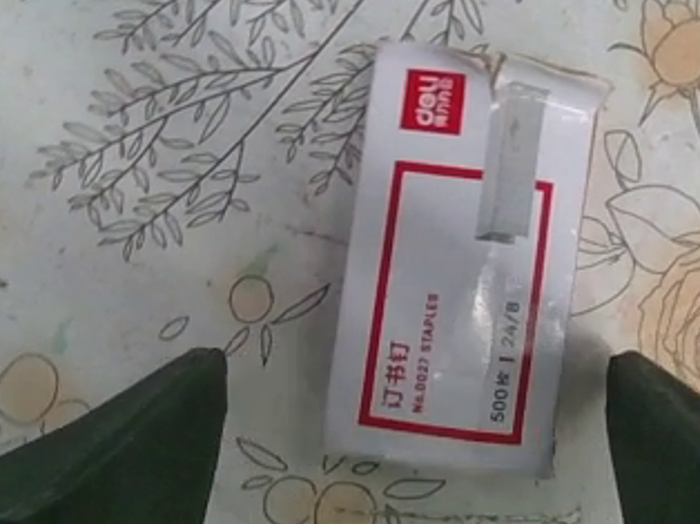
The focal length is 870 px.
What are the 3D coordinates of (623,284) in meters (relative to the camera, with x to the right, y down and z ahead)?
(0.049, 0.004, 0.151)

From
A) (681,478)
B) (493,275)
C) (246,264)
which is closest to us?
(681,478)

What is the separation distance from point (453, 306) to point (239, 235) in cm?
4.3

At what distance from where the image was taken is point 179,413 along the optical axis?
0.419 feet

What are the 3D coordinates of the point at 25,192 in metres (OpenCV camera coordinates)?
(-0.058, -0.012, 0.161)

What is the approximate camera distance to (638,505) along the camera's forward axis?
128mm

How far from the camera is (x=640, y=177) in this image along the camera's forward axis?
15.2cm

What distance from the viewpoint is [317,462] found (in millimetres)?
154

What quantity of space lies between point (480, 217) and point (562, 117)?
21 millimetres

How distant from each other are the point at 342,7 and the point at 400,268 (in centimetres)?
5.2

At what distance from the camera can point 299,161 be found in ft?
0.515

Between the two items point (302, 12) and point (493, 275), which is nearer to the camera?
point (493, 275)

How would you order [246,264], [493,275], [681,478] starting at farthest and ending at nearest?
1. [246,264]
2. [493,275]
3. [681,478]

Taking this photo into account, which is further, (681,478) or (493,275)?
(493,275)

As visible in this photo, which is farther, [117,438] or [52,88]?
[52,88]

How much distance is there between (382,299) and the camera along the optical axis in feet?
0.454

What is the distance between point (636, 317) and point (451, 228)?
4.0 cm

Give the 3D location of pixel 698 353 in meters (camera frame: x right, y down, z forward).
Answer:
(0.062, 0.016, 0.149)

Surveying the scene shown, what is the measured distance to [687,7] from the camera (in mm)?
152

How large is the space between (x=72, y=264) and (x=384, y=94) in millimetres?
64

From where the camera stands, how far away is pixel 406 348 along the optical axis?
137 millimetres

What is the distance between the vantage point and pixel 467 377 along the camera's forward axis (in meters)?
0.136

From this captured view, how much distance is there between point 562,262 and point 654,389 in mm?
27
